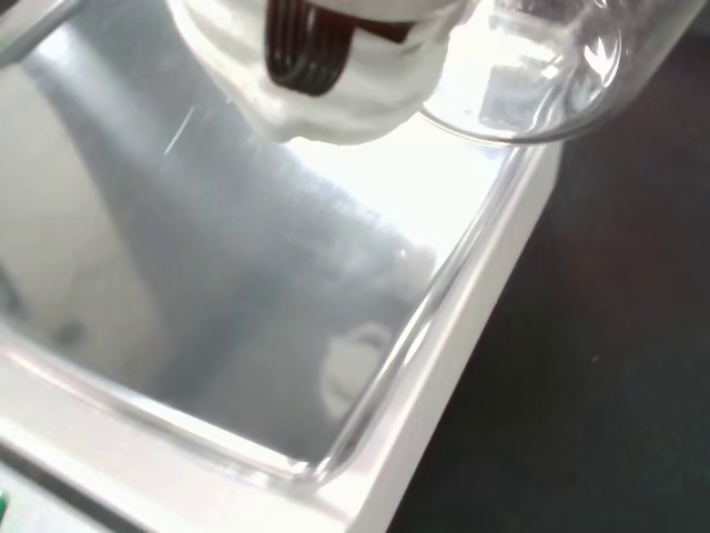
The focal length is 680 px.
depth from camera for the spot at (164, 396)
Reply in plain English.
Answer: It's about 0.231 m away.
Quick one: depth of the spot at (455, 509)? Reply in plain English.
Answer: Around 0.206 m.
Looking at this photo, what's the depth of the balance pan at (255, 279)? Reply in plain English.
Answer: Roughly 0.255 m from the viewpoint.
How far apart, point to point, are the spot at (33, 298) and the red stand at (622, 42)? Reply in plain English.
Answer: I can't tell, because I don't see any red stand.
